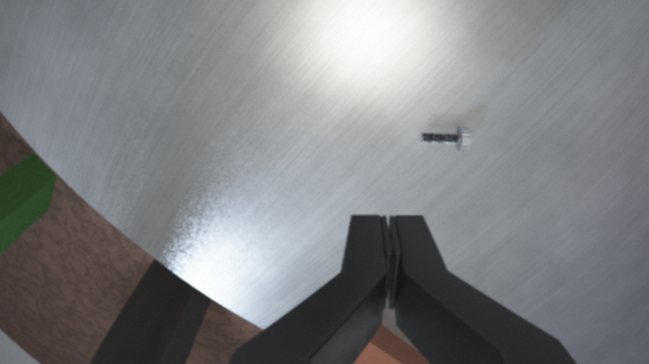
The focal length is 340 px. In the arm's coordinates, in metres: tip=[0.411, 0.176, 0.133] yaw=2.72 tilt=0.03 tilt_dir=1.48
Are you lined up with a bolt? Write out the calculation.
Bolt: pixel (456, 138)
Spot straight below the gripper: (375, 172)
Error right in the picture ≈ 0.031 m
Error up in the picture ≈ 0.018 m
Picture right, in the arm's axes = (cos(yaw), sin(yaw)) = (cos(2.72), sin(2.72)) = (-0.912, 0.409)
Picture up, in the arm's axes = (-sin(yaw), cos(yaw)) = (-0.409, -0.912)
Move = error right · picture right + error up · picture up = 0.031 · (-0.912, 0.409) + 0.018 · (-0.409, -0.912) = (-0.036, -0.004) m
Target = tip + move = (0.411, 0.176) + (-0.036, -0.004) = (0.375, 0.172) m
Length of the move = √((-0.036)² + (-0.004)²) = 0.036 m
Lined up (within 0.02 m)? 0.036 ≥ 0.02, so no
